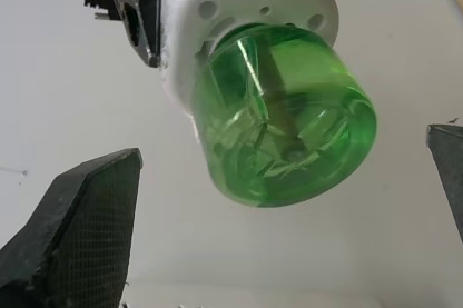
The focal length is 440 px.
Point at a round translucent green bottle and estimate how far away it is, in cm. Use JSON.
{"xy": [264, 86], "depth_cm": 10.6}
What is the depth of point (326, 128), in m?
0.11
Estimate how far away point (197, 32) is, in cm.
12.4
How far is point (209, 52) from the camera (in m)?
0.13
